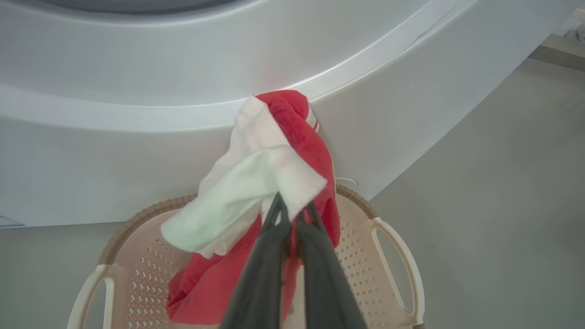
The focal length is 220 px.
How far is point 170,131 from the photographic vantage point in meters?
0.184

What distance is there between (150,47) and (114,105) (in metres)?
0.062

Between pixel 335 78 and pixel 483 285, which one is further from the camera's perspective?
pixel 483 285

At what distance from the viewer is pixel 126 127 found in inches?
6.97

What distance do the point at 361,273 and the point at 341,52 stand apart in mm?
256

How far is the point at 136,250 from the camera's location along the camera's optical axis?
246 mm

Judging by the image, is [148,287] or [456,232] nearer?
[148,287]

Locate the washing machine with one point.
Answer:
(137, 151)

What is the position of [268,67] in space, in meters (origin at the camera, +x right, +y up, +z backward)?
(-0.017, 0.068, -0.165)

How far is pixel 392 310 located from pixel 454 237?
31.9 centimetres

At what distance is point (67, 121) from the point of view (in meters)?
0.162

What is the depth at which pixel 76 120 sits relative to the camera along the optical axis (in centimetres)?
16.5

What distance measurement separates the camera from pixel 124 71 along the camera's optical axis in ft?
0.487

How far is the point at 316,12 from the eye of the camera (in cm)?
13.8

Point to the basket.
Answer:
(397, 256)

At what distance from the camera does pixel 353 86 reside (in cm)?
17.0

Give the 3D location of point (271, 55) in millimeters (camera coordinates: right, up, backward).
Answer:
(-14, 74, -157)

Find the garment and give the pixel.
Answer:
(297, 137)

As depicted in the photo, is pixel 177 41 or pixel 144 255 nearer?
pixel 177 41
